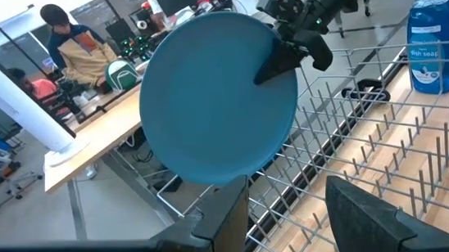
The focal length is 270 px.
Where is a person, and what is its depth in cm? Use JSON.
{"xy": [77, 51], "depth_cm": 262.8}
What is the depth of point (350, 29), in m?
3.32
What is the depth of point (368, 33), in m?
3.04
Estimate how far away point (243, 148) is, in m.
0.47
